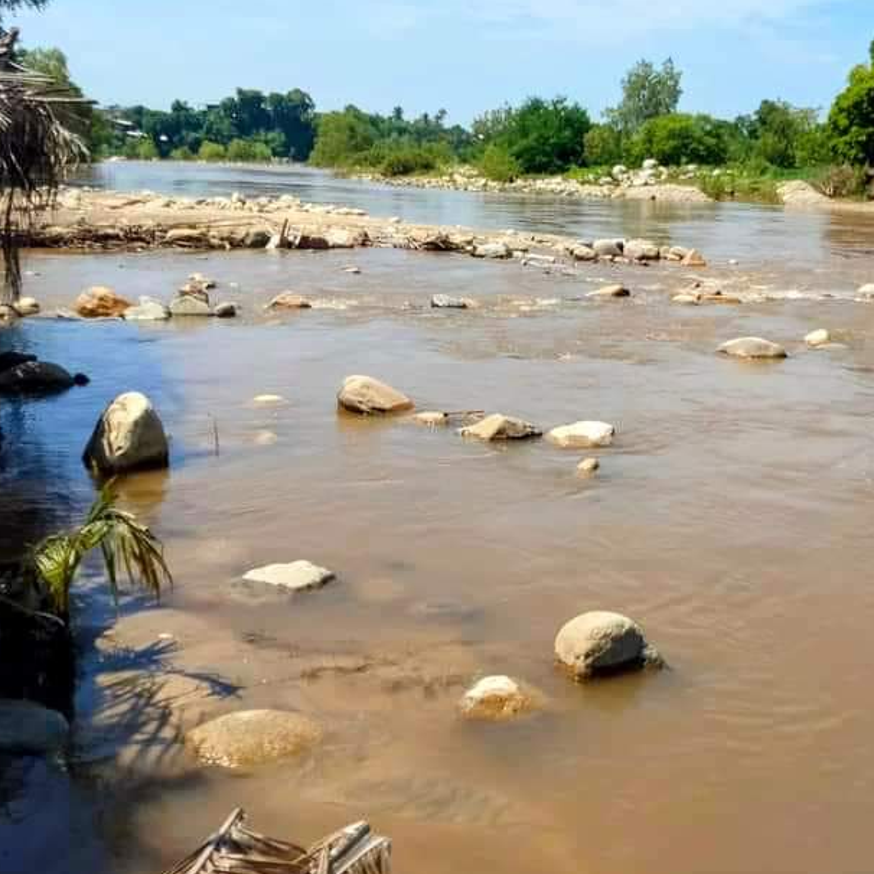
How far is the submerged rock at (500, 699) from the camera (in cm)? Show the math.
Opposite edges: (459, 700), (533, 696)
Actual size ~ 29.4 cm
Size in pixels = sqrt((533 - 459)**2 + (700 - 696)**2) = 74 px
Focal length ~ 1060 px
Distance = focal length * actual size / size in pixels = 1060 * 29.4 / 74 = 421.1 cm
